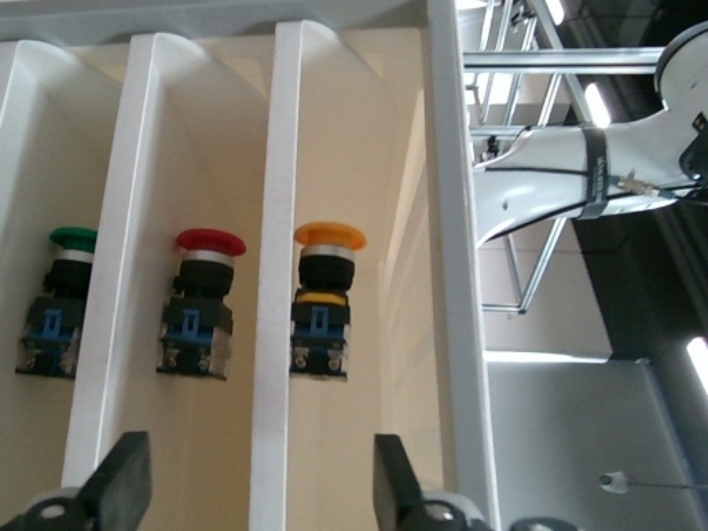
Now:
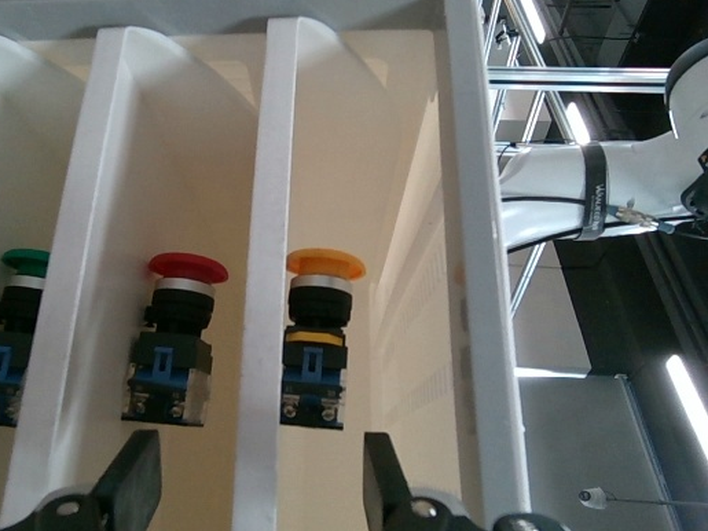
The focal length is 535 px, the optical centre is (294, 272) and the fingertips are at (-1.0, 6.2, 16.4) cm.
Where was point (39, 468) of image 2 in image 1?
[93, 419]
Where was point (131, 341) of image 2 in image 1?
[163, 306]
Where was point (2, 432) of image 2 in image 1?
[57, 383]
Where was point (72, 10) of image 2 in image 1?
[108, 20]
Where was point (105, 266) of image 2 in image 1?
[141, 243]
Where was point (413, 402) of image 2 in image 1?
[413, 362]
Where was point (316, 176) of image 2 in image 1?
[323, 160]
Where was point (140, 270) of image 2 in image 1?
[170, 244]
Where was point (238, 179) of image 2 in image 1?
[253, 164]
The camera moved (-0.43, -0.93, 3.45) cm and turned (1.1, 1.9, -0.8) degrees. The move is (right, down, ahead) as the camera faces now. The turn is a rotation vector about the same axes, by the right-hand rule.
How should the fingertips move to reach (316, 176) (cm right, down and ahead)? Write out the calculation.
Same point in image 1: (323, 160)
Lens distortion: small
Corrected for the turn = (323, 160) rotated by (-1.1, -1.9, 0.8) degrees = (307, 171)
Shift in x = 307 - 316 = -9 px, too small to triangulate
Estimated depth ≈ 29.7 cm
Right of the camera = (x - centre x) * depth / focal length = (316 - 294) * 29.7 / 535 = 1.2 cm
Down from the camera = (y - centre y) * depth / focal length = (176 - 272) * 29.7 / 535 = -5.3 cm
From the fingertips = (right, down, depth) - fingertips = (1.2, -5.3, 29.7) - (-1.0, 6.2, 16.4) = (2.2, -11.5, 13.3) cm
Between the fingers? no
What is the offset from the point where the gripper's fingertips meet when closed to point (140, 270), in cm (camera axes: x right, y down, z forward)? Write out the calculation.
Same point in image 1: (170, 244)
Lens distortion: small
Corrected for the turn = (170, 244) rotated by (-1.1, -1.9, 0.8) degrees = (152, 252)
Shift in y = 252 - 270 = -18 px
Pixels from centre = 252 - 272 = -20 px
Depth = (focal length * move down - pixels from centre * move ahead) / shift = (535 * (-0.93) - (-20) * 3.45) / (-18) = (-497.55 - (-69)) / (-18) = -428.55 / (-18) = 23.8 cm
Right of the camera = (x - centre x) * depth / focal length = (140 - 294) * 23.8 / 535 = -6.9 cm
Down from the camera = (y - centre y) * depth / focal length = (270 - 272) * 23.8 / 535 = -0.1 cm
From the fingertips = (right, down, depth) - fingertips = (-6.9, -0.1, 23.8) - (-1.0, 6.2, 16.4) = (-5.9, -6.3, 7.4) cm
Between the fingers? no
